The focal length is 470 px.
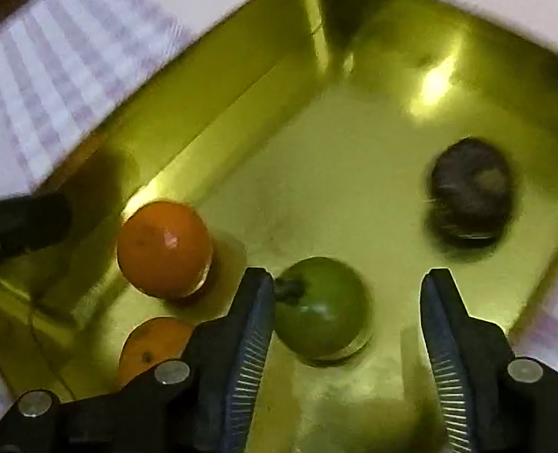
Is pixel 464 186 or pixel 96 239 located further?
pixel 96 239

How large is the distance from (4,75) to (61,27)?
6.0 cm

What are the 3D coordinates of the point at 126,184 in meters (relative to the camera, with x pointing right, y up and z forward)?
(-0.073, 0.018, 0.219)

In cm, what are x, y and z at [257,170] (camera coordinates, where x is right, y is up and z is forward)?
(-1.0, 2.6, 21.9)

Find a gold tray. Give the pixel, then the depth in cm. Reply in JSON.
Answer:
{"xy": [273, 129], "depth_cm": 22.8}

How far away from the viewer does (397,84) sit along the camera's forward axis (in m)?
0.224

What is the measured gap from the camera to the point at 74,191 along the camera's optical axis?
0.646 ft

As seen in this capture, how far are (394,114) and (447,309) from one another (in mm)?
143

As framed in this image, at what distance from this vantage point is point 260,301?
10.8cm

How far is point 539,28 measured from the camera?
22.4 centimetres

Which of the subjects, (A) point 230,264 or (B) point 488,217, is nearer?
(B) point 488,217

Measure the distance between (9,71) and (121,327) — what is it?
0.248 metres

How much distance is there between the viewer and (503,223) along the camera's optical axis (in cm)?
16.7

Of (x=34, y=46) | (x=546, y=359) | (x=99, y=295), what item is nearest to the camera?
(x=546, y=359)

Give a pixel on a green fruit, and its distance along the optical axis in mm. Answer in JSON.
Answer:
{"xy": [323, 311], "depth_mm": 149}

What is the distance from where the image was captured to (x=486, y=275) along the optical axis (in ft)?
0.568

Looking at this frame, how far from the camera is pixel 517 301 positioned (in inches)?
6.51

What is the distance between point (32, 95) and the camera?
11.55 inches

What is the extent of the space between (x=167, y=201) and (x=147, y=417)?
0.413 ft
